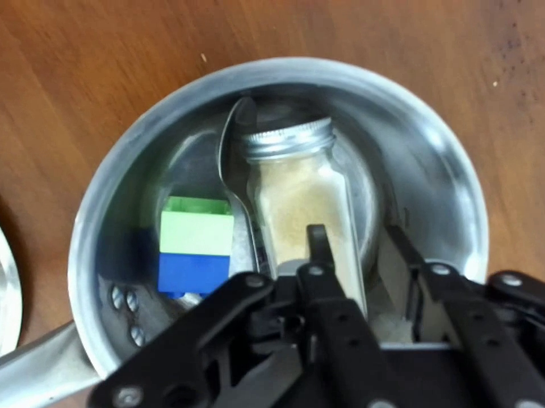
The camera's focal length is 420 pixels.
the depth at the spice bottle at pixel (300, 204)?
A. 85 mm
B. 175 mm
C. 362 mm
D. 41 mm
B
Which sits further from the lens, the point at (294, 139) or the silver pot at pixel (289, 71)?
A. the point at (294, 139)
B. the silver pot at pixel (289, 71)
A
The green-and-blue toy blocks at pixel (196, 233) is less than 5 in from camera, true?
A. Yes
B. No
B
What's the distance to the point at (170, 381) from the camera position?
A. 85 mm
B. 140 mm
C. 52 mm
A
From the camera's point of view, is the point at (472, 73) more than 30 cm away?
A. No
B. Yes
A
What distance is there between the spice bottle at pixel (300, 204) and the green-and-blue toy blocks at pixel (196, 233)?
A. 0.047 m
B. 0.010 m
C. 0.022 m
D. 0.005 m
A
